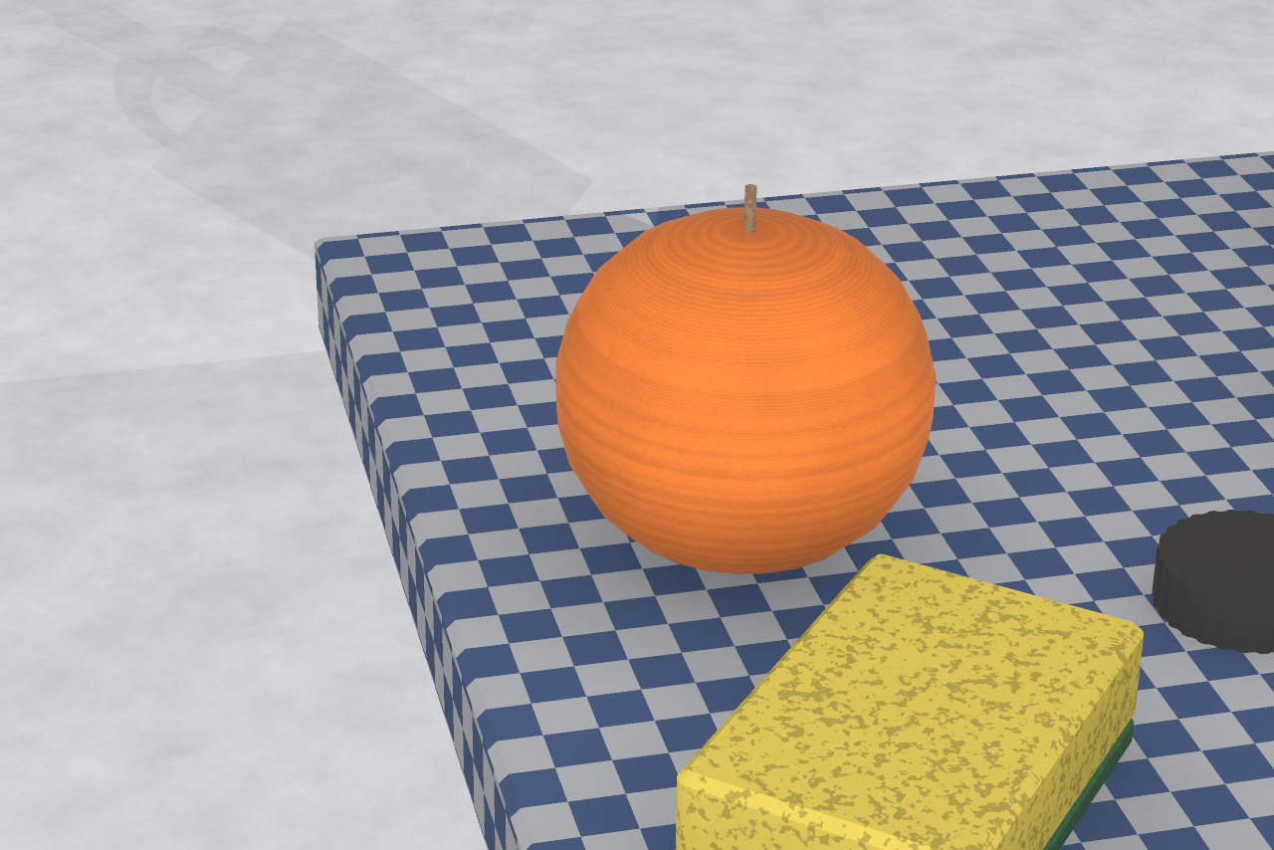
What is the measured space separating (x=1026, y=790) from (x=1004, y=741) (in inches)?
0.56

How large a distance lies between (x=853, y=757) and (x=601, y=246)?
0.937 ft

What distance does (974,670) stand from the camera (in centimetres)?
54.8

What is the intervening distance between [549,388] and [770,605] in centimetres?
11.2

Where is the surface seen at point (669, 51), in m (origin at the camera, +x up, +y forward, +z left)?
(0.380, 2.911, -0.033)

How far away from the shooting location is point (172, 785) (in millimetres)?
1792

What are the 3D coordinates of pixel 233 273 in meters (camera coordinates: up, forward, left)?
(0.129, 2.444, 0.344)

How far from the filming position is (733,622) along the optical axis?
2.016 feet

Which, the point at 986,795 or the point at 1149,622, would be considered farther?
the point at 1149,622

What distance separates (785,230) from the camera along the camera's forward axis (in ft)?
2.000

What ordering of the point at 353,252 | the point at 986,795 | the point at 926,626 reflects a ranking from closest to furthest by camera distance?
the point at 986,795 → the point at 926,626 → the point at 353,252

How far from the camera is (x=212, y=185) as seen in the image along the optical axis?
8.546 feet

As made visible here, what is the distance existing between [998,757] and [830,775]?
0.104 feet

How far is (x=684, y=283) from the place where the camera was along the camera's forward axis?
1.956 ft

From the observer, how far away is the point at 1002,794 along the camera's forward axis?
1.682 feet

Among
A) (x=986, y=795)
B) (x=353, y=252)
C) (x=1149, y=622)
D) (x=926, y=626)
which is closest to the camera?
(x=986, y=795)

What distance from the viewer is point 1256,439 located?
68.9cm

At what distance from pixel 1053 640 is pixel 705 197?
6.724 ft

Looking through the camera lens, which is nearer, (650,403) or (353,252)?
(650,403)

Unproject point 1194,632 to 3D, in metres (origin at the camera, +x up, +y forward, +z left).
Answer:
(-0.044, 0.610, -0.119)

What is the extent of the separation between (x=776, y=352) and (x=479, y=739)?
0.327 feet

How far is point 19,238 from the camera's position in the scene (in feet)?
8.206
